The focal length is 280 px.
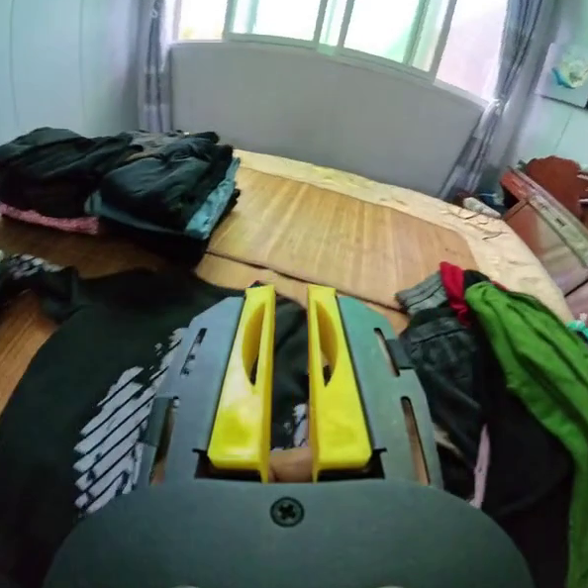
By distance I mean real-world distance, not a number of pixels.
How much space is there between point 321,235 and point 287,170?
596mm

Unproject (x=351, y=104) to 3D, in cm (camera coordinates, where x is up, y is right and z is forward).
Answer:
(143.7, 43.3, 181.8)

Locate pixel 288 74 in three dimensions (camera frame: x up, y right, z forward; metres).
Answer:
(1.655, -0.044, 1.743)

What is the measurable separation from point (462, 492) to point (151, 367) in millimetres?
617

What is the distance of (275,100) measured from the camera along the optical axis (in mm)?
1882

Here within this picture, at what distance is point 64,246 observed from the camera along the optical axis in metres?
0.69

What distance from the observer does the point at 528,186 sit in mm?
1261

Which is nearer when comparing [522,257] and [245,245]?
[245,245]

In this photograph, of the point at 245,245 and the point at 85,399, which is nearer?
the point at 85,399

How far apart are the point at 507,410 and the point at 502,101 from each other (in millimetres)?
2290

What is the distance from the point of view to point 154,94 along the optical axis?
73.59 inches

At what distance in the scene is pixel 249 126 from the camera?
204.0cm

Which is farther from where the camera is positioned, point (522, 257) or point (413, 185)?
point (413, 185)

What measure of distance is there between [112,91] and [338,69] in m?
1.77

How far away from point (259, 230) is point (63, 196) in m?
0.63

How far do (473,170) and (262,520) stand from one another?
2537 mm

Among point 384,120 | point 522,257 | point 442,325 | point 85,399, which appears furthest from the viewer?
point 384,120

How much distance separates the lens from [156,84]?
1.80m

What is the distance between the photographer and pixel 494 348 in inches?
17.86

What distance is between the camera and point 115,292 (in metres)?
0.61

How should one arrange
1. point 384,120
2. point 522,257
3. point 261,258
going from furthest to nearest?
point 384,120 > point 522,257 > point 261,258

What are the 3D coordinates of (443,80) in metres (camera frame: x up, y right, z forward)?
(1.660, 1.147, 1.606)

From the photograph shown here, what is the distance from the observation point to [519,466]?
0.30 meters
